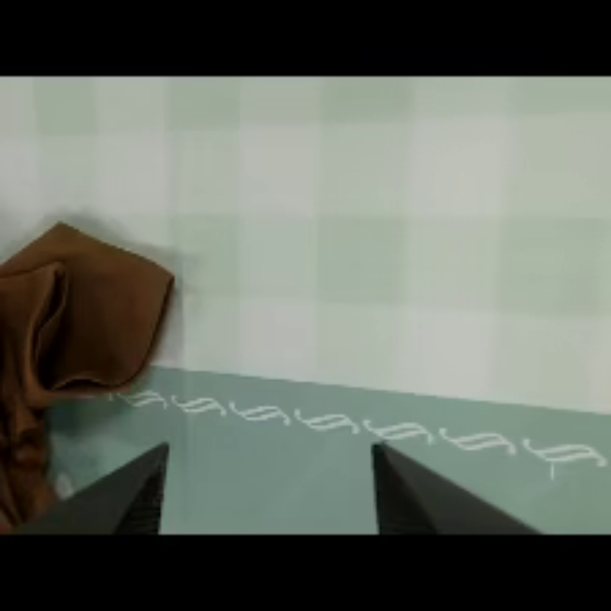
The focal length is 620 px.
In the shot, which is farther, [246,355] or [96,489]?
[246,355]

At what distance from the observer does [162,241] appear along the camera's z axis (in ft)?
1.05

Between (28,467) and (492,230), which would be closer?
(492,230)

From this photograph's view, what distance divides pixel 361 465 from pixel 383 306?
7.8cm

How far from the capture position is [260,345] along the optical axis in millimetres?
310

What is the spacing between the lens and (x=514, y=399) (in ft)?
0.89

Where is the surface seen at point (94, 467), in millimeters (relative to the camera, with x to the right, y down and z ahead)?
(-99, 74, 362)

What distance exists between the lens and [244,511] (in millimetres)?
332

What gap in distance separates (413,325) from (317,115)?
10.4cm

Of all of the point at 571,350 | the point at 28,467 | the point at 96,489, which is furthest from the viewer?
the point at 28,467

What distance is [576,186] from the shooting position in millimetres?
250

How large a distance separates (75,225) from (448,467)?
0.23 m

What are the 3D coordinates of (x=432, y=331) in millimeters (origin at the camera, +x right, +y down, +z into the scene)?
(75, -4, 279)

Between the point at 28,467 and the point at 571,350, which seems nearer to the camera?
the point at 571,350

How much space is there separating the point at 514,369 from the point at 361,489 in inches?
3.64

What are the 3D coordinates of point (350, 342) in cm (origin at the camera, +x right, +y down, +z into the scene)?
(4.0, 0.1, 29.4)

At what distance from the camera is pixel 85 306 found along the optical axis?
13.35 inches

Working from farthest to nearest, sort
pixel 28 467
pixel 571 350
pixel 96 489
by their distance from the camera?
pixel 28 467
pixel 571 350
pixel 96 489

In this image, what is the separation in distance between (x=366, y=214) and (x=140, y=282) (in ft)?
0.40

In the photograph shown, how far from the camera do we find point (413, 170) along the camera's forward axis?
0.27m

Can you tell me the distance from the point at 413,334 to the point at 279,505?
0.11 meters

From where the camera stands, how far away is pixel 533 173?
0.836 feet

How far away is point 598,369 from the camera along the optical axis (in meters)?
0.26
